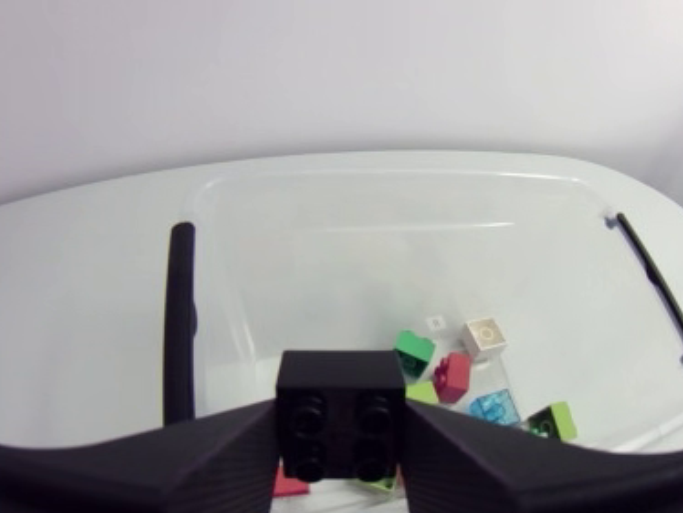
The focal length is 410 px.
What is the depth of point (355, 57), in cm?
42.2
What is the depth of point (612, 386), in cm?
24.6
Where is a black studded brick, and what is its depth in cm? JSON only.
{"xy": [340, 411], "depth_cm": 9.8}
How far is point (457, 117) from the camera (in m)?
0.528
